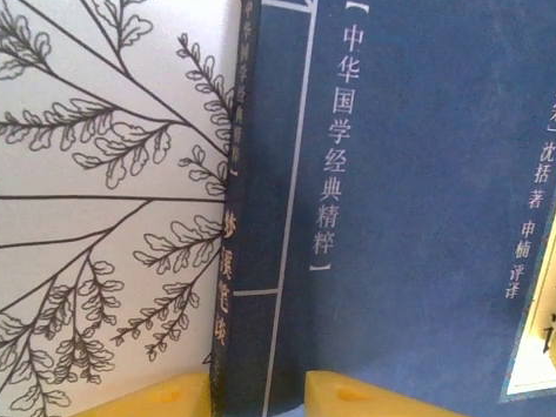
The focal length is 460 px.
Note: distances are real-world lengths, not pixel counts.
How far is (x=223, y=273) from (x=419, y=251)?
4.4 centimetres

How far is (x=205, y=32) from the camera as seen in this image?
0.076 meters

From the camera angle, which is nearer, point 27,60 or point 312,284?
point 27,60

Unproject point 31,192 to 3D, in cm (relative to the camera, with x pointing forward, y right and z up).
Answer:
(6.9, -3.8, 0.3)

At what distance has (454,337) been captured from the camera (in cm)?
11.4

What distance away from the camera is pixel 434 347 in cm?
11.2

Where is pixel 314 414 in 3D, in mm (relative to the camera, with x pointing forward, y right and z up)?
(83, 7, -38)

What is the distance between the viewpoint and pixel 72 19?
66 millimetres

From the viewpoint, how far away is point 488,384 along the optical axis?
12.5cm

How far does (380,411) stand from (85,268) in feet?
0.177

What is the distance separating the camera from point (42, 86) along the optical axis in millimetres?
66

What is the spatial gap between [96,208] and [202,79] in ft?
0.092

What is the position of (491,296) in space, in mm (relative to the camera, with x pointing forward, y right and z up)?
(116, 53, -22)

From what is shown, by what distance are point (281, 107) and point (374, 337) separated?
56mm

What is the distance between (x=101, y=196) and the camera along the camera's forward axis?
0.074m

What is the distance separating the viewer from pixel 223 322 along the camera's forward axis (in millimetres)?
86

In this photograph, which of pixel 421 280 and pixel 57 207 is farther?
pixel 421 280

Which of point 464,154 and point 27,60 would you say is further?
point 464,154

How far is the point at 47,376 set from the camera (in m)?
0.077

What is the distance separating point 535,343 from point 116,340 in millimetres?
112

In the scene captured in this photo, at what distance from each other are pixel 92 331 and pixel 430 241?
72 millimetres
